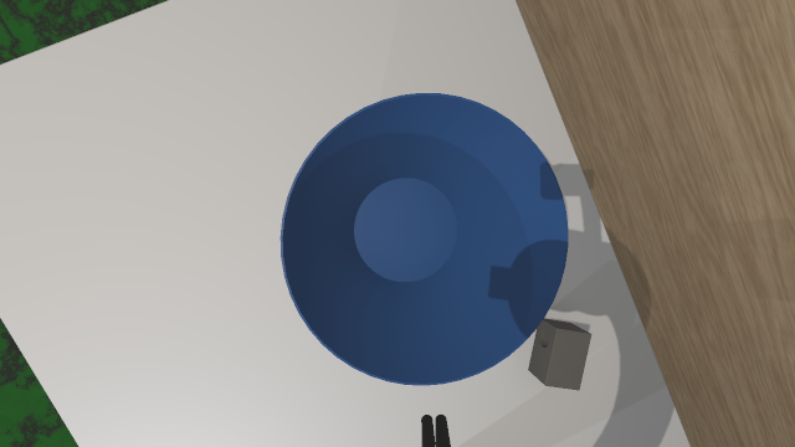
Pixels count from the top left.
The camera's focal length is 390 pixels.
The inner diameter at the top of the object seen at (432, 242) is 255 mm.
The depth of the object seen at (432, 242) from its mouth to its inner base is 134 mm.
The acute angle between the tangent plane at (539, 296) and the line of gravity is 21 degrees.
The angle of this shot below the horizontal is 81 degrees.
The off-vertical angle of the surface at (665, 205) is 0 degrees.
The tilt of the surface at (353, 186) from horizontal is 63 degrees.
